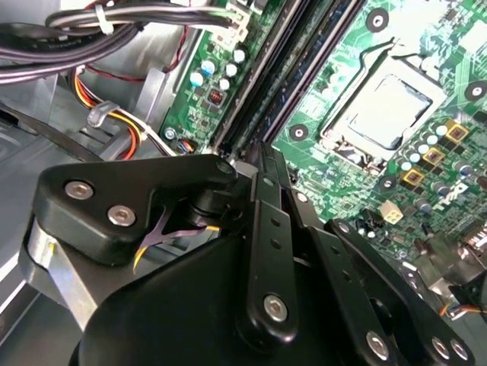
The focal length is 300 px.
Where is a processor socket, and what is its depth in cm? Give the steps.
Position in the image: (389, 99)
Opposite edges: (355, 163), (415, 56)
Size in the image = √((415 - 355)² + (163 - 56)²) = 123 px
True size ≈ 7.1 cm
Distance from the camera = focal length × true size / size in the image = 300 × 7.1 / 123 = 17.3 cm
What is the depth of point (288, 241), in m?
0.090
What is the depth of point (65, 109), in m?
0.175
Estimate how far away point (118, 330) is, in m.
0.053
